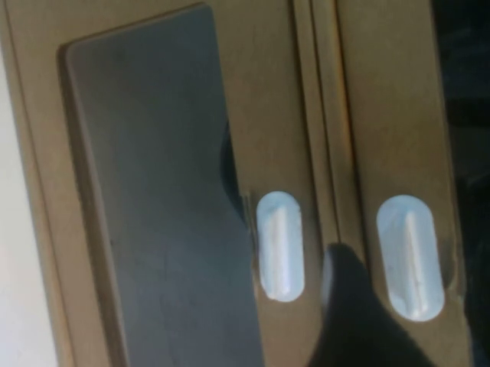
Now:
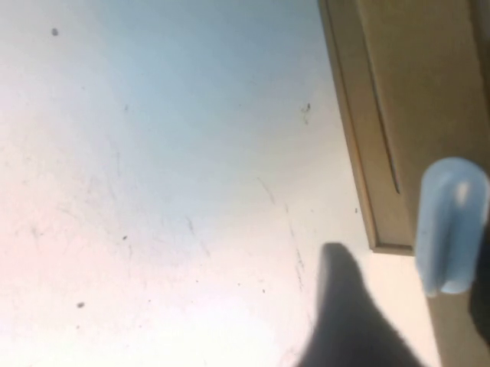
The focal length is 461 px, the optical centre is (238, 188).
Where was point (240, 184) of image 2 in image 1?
out of view
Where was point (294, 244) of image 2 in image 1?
out of view
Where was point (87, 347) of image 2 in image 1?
out of view
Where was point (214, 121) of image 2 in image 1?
out of view
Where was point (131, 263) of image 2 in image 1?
out of view
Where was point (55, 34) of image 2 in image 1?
out of view
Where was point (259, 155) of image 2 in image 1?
out of view
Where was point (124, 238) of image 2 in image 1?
out of view
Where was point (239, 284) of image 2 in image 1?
out of view
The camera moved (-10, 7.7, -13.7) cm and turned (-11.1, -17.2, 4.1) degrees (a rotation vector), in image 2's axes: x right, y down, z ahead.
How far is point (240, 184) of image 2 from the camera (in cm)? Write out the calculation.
Match in image 1: out of view, so can't triangulate
Depth ≈ 29.9 cm
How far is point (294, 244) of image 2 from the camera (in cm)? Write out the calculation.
Match in image 1: out of view, so can't triangulate
Depth ≈ 33.5 cm
